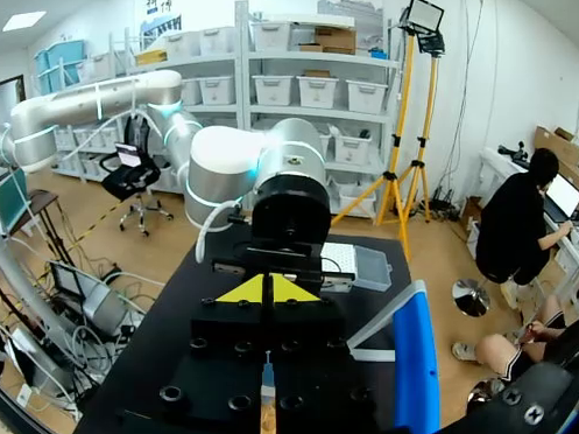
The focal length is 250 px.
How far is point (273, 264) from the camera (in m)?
0.231
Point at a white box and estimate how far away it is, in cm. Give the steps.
Position in the image: (273, 89)
Opposite edges: (256, 91), (290, 91)
Span in pixels = 290 − 256 = 34 px
Actual span ≈ 25.1 cm
Depth = focal length × actual span ÷ span in pixels = 250 × 25.1 ÷ 34 = 184.6 cm
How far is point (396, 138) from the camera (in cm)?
155.3
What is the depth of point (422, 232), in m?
1.933
